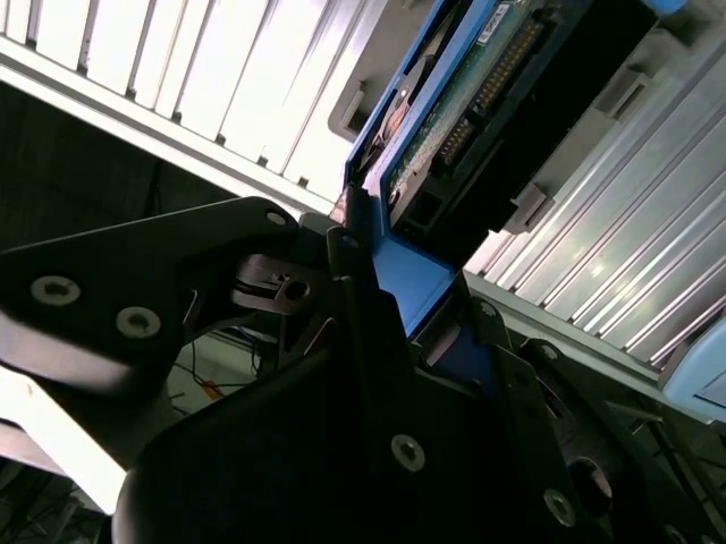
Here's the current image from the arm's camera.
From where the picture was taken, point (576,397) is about 110 mm away.
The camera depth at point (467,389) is 95 mm.
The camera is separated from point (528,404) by 89 mm.
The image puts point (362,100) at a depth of 360 mm.
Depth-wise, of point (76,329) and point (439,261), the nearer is point (76,329).
